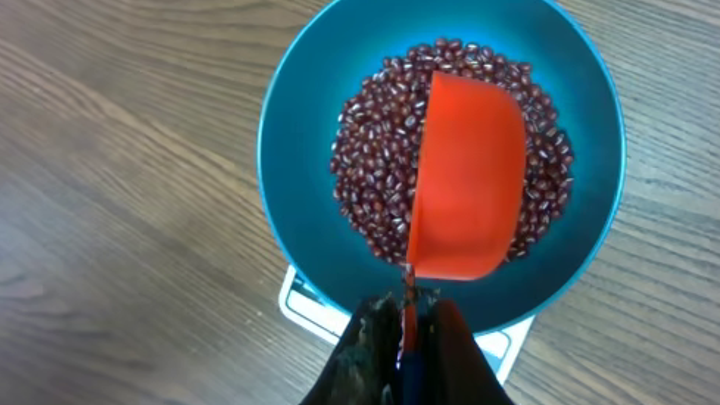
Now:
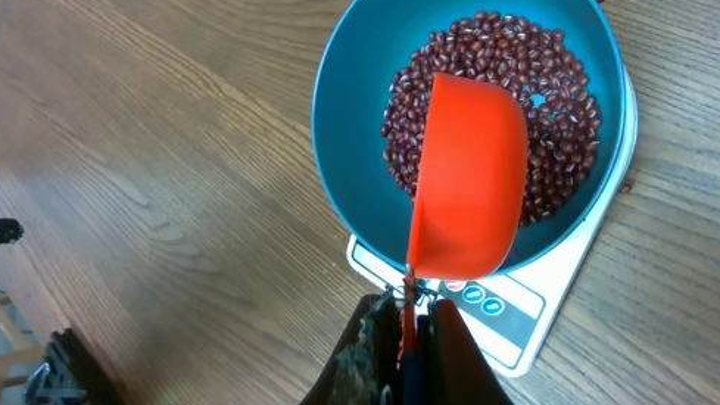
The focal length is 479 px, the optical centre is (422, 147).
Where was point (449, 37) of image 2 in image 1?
[407, 64]
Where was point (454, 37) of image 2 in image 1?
[412, 64]
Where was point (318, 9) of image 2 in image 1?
[232, 20]
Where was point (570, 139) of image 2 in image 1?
[542, 175]
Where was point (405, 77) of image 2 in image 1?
[357, 106]
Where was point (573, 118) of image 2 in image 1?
[543, 154]
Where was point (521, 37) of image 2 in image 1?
[487, 68]
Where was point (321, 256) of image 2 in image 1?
[243, 305]
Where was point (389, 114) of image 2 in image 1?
[338, 147]
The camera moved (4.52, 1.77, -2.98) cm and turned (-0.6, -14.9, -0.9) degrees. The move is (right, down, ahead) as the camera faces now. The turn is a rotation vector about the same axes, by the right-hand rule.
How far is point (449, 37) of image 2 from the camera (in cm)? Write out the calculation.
Same point in image 1: (407, 64)
Lens distortion: small
Without the rotation = (407, 64) rotated by (0.6, 14.9, 0.9) degrees = (535, 57)
Parallax in x = 535 − 449 = 86 px
Pixels from centre = 535 − 422 = 113 px
Depth = (focal length × move right − pixels from centre × move ahead) ÷ parallax = (479 × 4.52 − 113 × (-2.98)) ÷ 86 = (2165.08 − (-336.74)) ÷ 86 = 2501.82 ÷ 86 = 29.1 cm
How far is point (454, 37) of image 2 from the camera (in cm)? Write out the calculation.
Same point in image 1: (412, 64)
Lens distortion: small
Without the rotation = (412, 64) rotated by (0.6, 14.9, 0.9) degrees = (540, 57)
Parallax in x = 540 − 454 = 86 px
Pixels from centre = 540 − 422 = 118 px
Depth = (focal length × move right − pixels from centre × move ahead) ÷ parallax = (479 × 4.52 − 118 × (-2.98)) ÷ 86 = (2165.08 − (-351.64)) ÷ 86 = 2516.72 ÷ 86 = 29.3 cm
